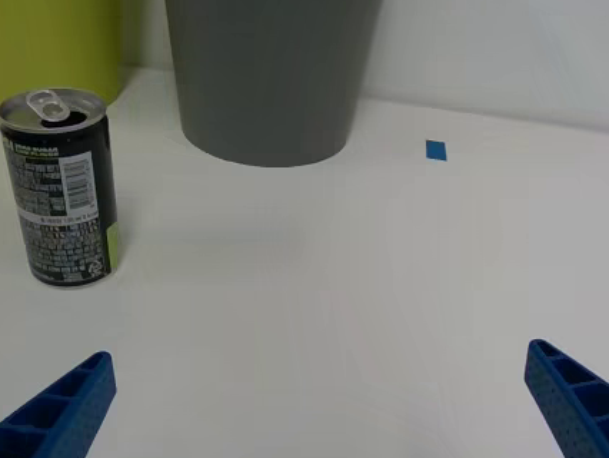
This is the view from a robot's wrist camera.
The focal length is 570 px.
Grasp planning: width of the can?
=> 2.0 inches
Estimate the physical length of the can from the picture.
=> 4.3 inches
